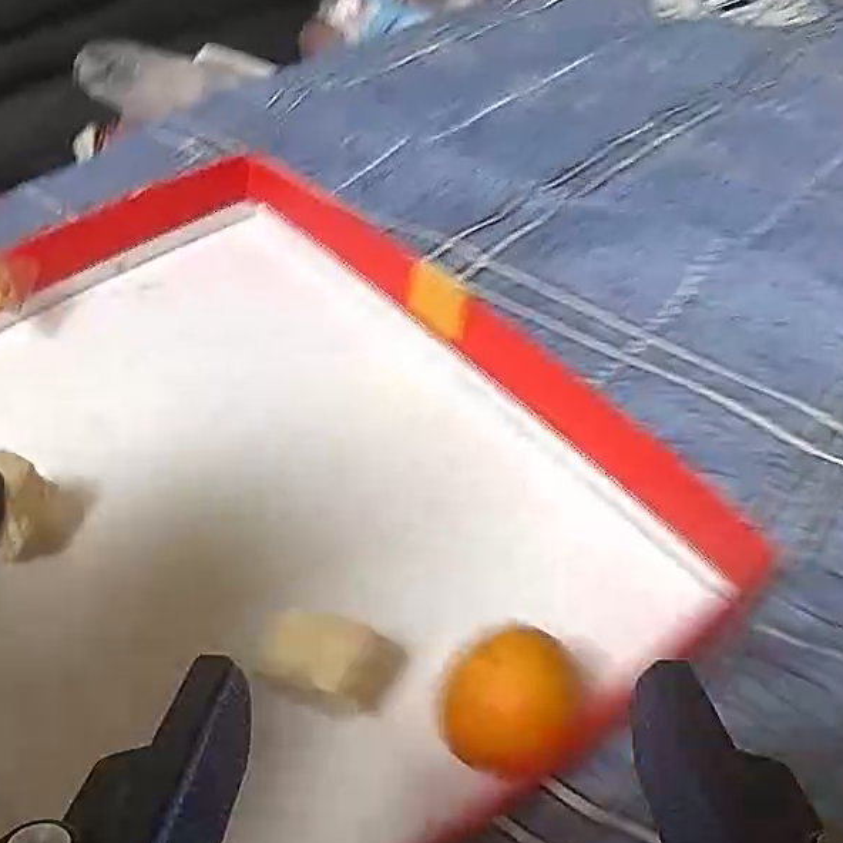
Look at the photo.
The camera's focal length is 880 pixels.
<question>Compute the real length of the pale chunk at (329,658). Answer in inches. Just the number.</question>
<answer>1.3</answer>
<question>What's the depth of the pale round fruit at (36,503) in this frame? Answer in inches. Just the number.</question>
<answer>9.2</answer>
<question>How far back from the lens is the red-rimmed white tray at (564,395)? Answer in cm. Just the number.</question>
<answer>24.6</answer>
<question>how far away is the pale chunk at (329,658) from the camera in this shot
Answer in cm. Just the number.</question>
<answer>18.7</answer>
